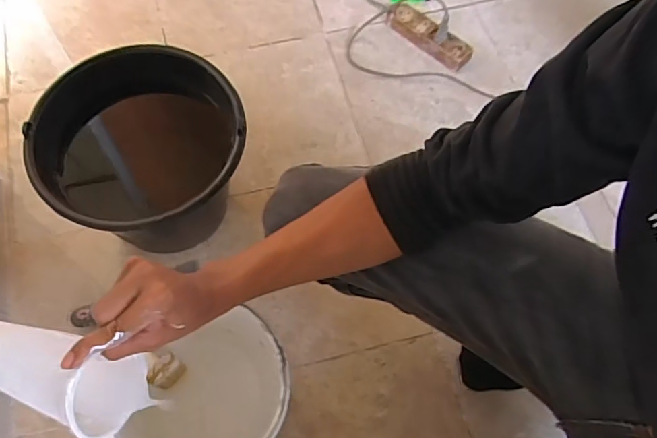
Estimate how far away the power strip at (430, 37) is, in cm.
93.5
